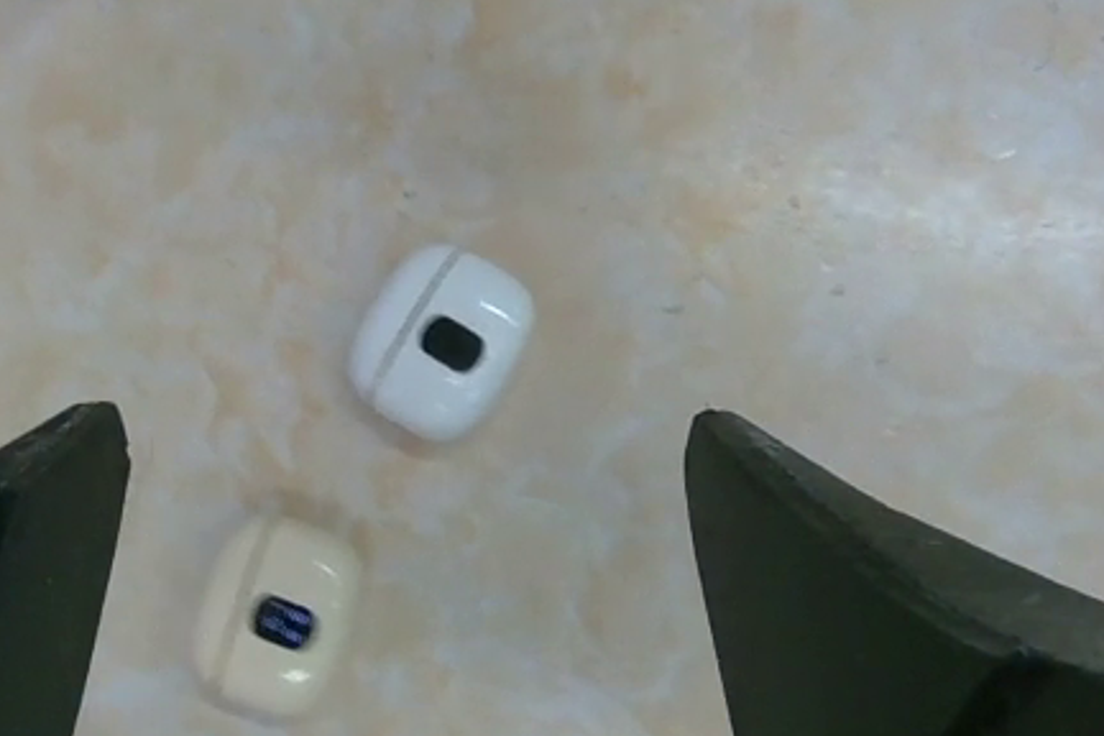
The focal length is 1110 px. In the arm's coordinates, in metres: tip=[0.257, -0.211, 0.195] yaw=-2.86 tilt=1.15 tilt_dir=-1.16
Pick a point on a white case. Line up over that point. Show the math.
White case: pixel (440, 341)
Spot straight below the gripper: (570, 522)
Error right in the picture ≈ -0.031 m
Error up in the picture ≈ 0.048 m
Picture right, in the arm's axes = (cos(yaw), sin(yaw)) = (cos(-2.86), sin(-2.86)) = (-0.961, -0.278)
Picture up, in the arm's axes = (-sin(yaw), cos(yaw)) = (0.278, -0.961)
Move = error right · picture right + error up · picture up = -0.031 · (-0.961, -0.278) + 0.048 · (0.278, -0.961) = (0.043, -0.038) m
New position = tip + move = (0.257, -0.211) + (0.043, -0.038) = (0.300, -0.249) m
Distance to move = √(0.043² + (-0.038)²) = 0.057 m
Lined up before the move (within 0.02 m)? 0.057 ≥ 0.02, so no
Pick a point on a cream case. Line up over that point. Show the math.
Cream case: pixel (279, 619)
Spot straight below the gripper: (570, 522)
Error right in the picture ≈ -0.076 m
Error up in the picture ≈ -0.027 m
Picture right, in the arm's axes = (cos(yaw), sin(yaw)) = (cos(-2.86), sin(-2.86)) = (-0.961, -0.278)
Picture up, in the arm's axes = (-sin(yaw), cos(yaw)) = (0.278, -0.961)
Move = error right · picture right + error up · picture up = -0.076 · (-0.961, -0.278) + (-0.027) · (0.278, -0.961) = (0.066, 0.047) m
New position = tip + move = (0.257, -0.211) + (0.066, 0.047) = (0.323, -0.164) m
Distance to move = √(0.066² + 0.047²) = 0.081 m
Lined up before the move (within 0.02 m)? 0.081 ≥ 0.02, so no
